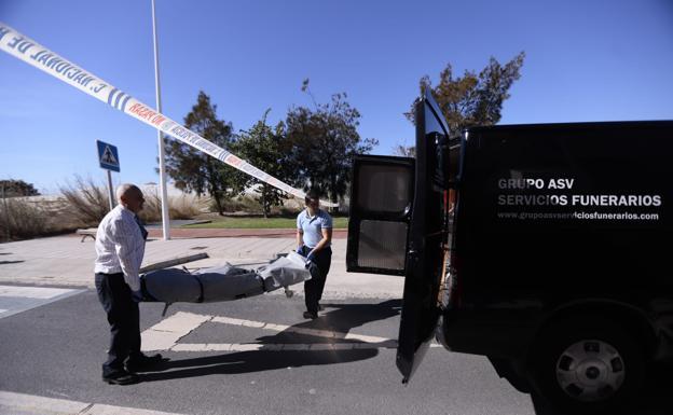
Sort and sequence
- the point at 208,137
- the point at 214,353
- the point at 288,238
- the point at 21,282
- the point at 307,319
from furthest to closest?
the point at 208,137, the point at 288,238, the point at 21,282, the point at 307,319, the point at 214,353

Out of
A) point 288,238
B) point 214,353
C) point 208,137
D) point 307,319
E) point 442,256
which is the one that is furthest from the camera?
point 208,137

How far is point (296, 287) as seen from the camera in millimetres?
6535

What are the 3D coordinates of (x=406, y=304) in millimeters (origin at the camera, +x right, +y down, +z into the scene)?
(487, 680, 2523)

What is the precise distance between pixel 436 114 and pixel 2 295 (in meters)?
7.64

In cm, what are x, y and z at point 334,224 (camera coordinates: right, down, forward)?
(-7, 78, 1627)

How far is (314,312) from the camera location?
4941mm

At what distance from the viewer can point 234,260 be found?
29.5 feet

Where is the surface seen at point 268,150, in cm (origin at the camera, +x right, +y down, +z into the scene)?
(-414, -346, 2180)

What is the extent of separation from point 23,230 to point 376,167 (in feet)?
54.0

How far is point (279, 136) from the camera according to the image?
22.9 metres

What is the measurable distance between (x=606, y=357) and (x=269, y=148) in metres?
20.7

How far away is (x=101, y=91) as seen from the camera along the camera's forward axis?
805cm

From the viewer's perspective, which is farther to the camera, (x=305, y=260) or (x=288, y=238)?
(x=288, y=238)

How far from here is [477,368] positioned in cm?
344

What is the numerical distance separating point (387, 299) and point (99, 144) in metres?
7.11

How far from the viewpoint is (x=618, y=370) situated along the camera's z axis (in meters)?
2.66

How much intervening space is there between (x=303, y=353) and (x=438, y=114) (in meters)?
2.78

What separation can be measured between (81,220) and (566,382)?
19531mm

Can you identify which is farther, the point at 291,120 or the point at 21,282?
the point at 291,120

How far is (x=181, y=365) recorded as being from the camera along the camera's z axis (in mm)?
3609

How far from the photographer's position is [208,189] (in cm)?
2494

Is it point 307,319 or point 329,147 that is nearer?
point 307,319
